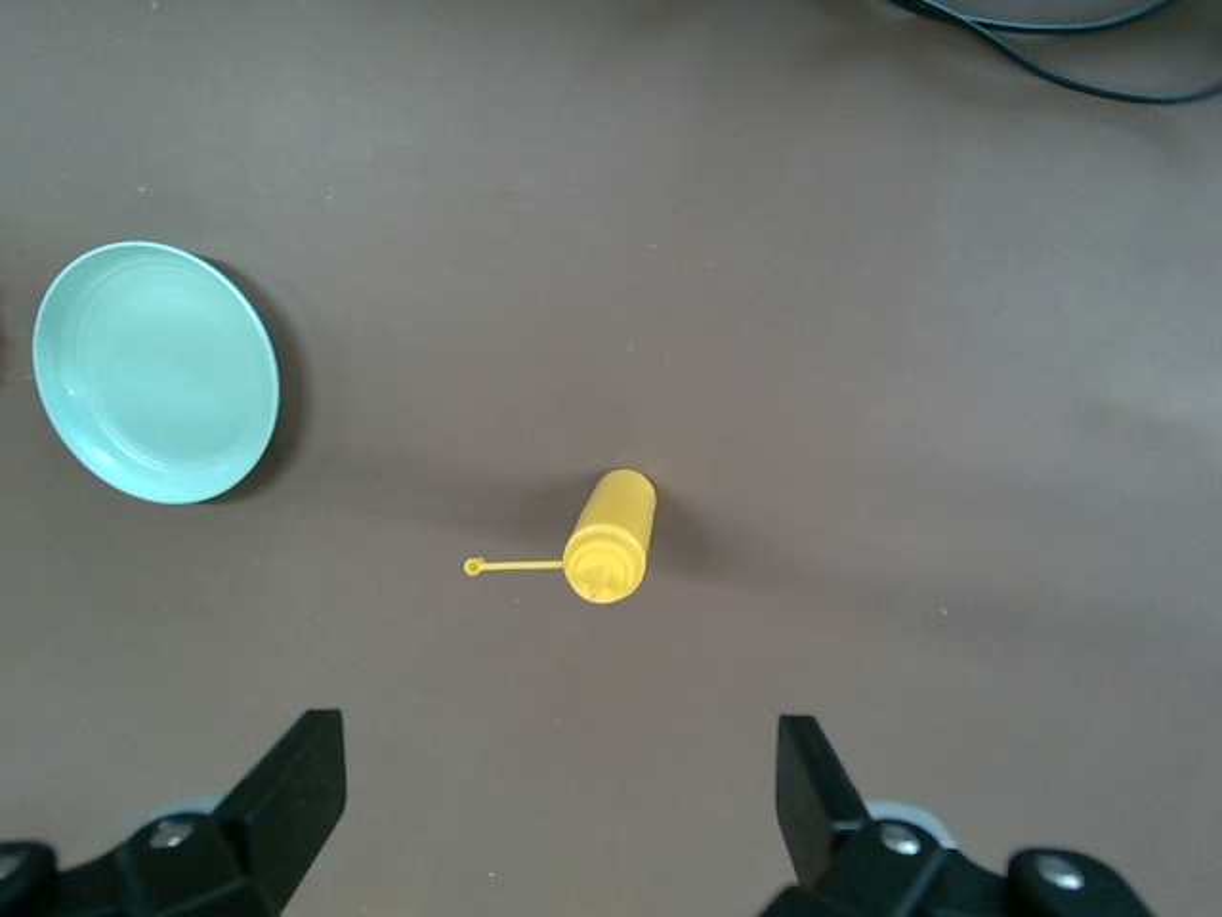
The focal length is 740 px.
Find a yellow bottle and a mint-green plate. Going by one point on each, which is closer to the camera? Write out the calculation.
Yellow bottle: pixel (604, 558), depth ≈ 41.4 cm
Mint-green plate: pixel (155, 358), depth ≈ 57.4 cm
Compare the depths: 41.4 < 57.4
Closer to the camera: yellow bottle
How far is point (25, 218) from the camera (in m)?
0.568
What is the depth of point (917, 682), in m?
0.568
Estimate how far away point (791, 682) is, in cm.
57.9
